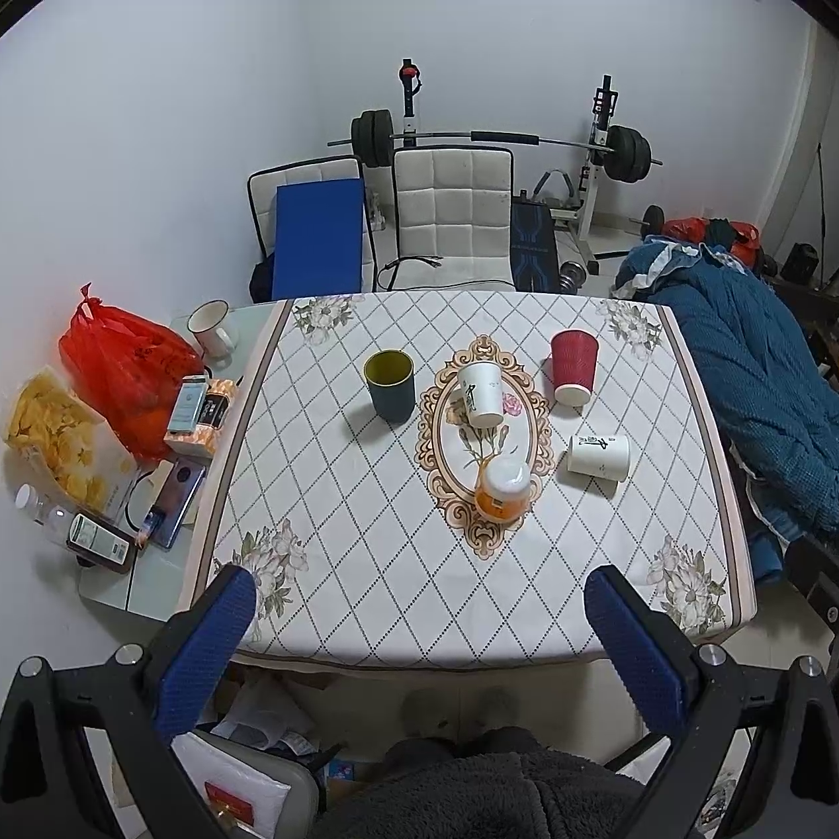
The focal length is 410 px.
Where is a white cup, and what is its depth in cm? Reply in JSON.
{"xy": [203, 323], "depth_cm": 72.8}
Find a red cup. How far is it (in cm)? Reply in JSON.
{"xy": [574, 351], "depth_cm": 62.8}
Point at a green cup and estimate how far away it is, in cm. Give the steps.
Position in the image: (390, 368)
Edges: (387, 350), (391, 422)
Apparent span = sqrt((391 - 387)^2 + (422 - 350)^2) = 72 px
Real span: about 11.4 cm
Depth = focal length * real span / apparent span = 410 * 11.4 / 72 = 64.9 cm
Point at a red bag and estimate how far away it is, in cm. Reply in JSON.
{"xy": [126, 362], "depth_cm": 56.8}
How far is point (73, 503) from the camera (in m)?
0.492
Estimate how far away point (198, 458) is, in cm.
65.7
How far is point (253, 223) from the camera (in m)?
1.206
